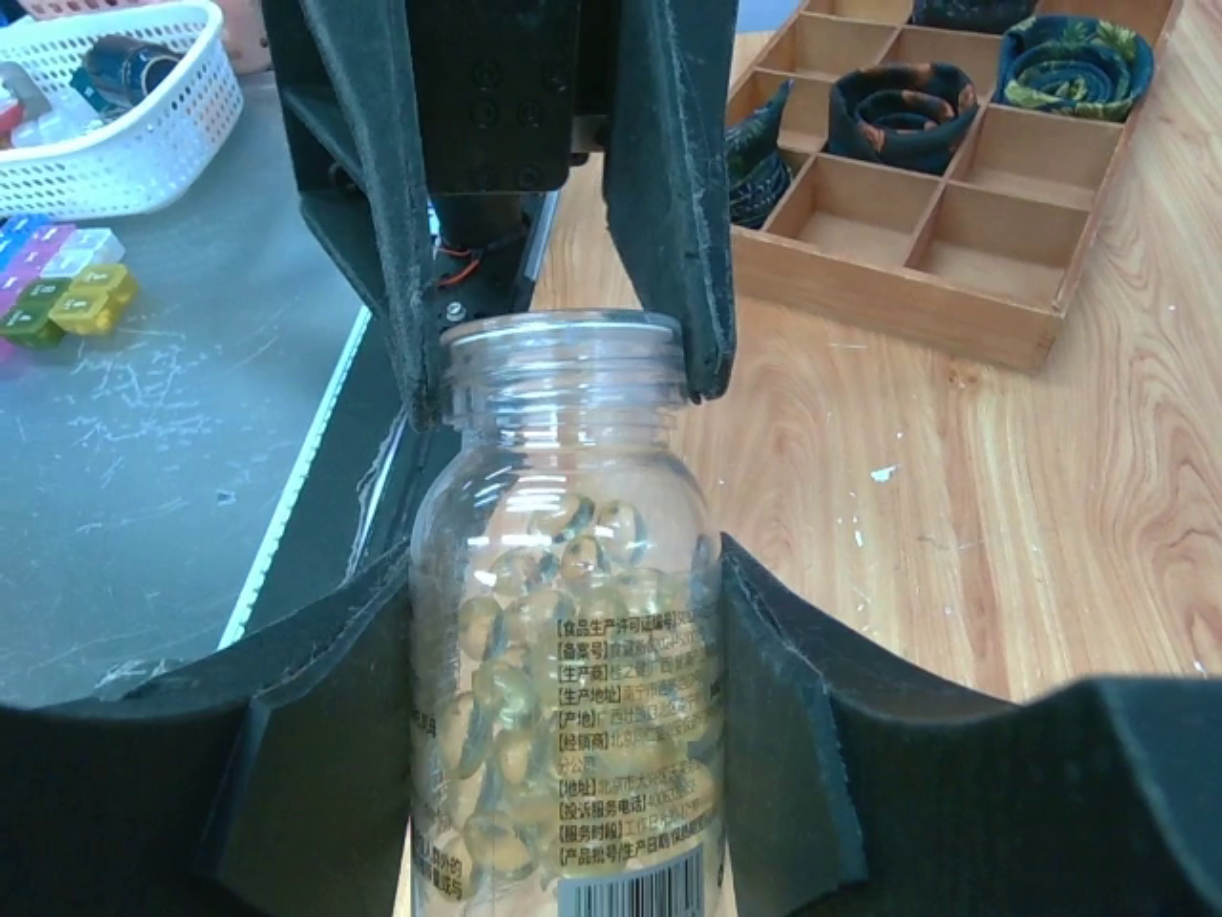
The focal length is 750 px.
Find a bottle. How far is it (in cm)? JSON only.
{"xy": [566, 549], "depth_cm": 9.9}
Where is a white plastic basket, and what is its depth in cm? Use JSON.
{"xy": [134, 167], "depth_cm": 61.4}
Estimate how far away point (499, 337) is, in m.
0.105
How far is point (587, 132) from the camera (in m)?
0.169
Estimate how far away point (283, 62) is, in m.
0.138
